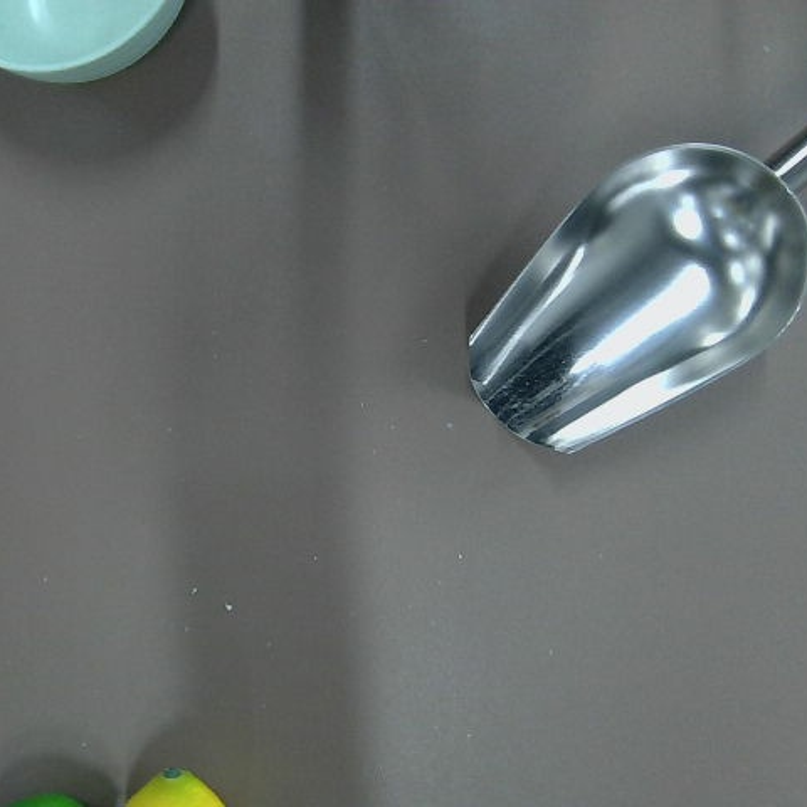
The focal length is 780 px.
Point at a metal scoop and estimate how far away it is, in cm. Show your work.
Position in the image: (675, 273)
Endpoints: (610, 177), (720, 375)
Apparent span = √((720 − 610)² + (375 − 177)²) = 227 px
Actual span ≈ 9.9 cm
Distance from the camera = focal length × actual span ÷ apparent span = 780 × 9.9 ÷ 227 = 34.0 cm
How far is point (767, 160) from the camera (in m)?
0.33
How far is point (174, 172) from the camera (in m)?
0.40
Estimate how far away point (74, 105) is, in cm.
40.4
